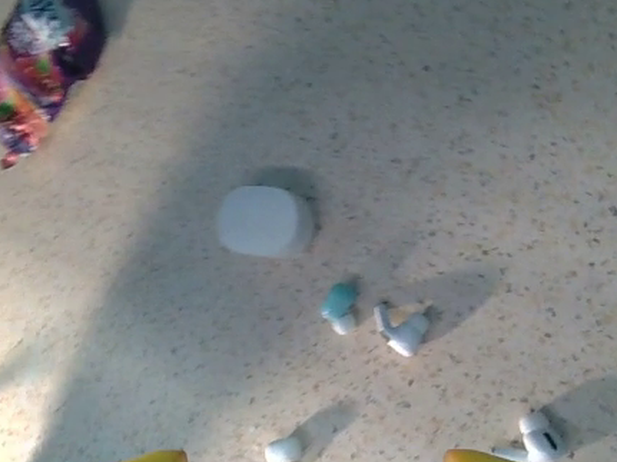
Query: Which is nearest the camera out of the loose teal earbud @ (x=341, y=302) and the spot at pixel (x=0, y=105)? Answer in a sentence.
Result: I'd say the loose teal earbud @ (x=341, y=302).
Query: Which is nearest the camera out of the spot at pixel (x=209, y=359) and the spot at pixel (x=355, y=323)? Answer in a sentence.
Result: I'd say the spot at pixel (x=355, y=323).
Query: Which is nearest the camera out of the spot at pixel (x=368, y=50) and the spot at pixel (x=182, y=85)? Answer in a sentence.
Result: I'd say the spot at pixel (x=368, y=50).
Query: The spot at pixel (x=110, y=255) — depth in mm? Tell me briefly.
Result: 425 mm.
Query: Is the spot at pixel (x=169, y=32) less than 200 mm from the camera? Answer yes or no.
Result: no
